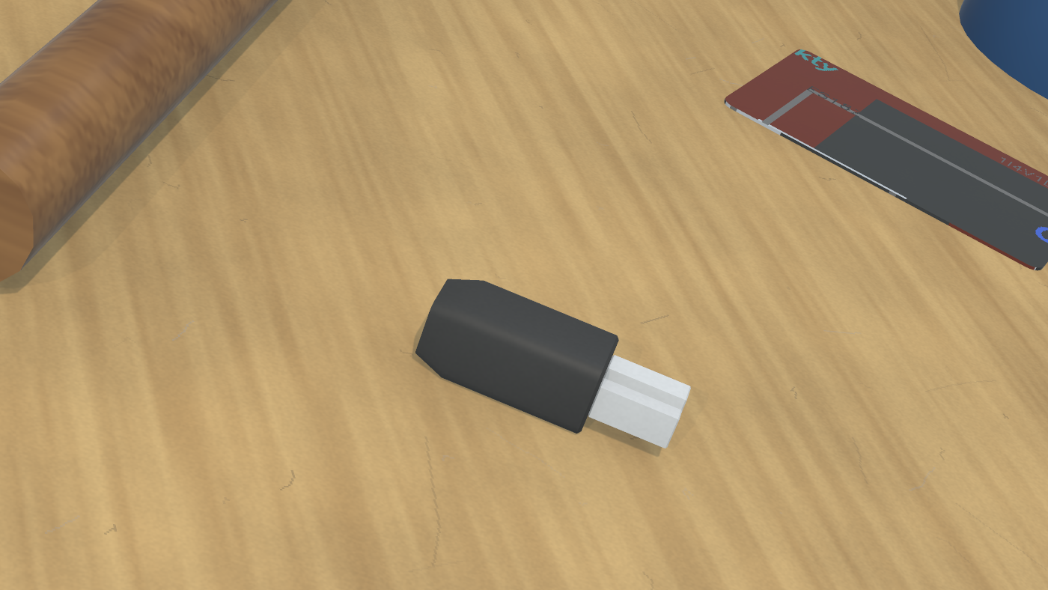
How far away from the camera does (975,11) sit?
23.44 inches

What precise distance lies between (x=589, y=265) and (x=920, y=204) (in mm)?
108

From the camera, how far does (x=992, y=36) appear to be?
0.59m

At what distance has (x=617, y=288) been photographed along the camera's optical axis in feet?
1.36

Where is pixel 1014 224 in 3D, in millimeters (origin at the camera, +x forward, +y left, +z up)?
(498, -117, 17)

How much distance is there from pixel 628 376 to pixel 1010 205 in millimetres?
177

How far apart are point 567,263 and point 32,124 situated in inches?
4.60

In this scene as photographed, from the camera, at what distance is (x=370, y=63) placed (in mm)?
464

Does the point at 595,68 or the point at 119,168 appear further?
the point at 595,68

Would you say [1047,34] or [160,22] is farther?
[1047,34]

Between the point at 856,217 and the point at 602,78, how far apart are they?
69 millimetres

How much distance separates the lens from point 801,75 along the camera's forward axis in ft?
1.75

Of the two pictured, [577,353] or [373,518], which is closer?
[373,518]

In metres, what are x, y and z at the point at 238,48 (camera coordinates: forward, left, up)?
(0.450, 0.062, 0.053)

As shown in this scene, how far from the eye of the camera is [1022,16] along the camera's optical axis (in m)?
0.58

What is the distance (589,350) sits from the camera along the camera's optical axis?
1.194ft

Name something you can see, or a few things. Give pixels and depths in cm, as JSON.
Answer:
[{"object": "card", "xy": [903, 153], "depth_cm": 51.2}]

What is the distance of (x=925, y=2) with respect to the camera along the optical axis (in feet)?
2.00
